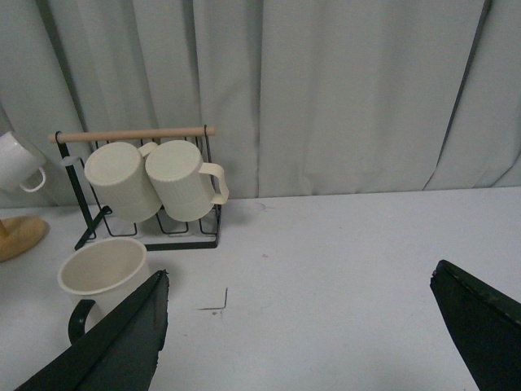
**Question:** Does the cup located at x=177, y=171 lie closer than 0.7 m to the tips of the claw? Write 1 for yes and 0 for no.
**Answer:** 1

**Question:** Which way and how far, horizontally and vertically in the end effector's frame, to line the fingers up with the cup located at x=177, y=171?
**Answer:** left by 0.116 m, then down by 0.108 m

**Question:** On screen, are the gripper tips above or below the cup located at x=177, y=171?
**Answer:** below

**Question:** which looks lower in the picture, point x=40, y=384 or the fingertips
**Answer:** point x=40, y=384

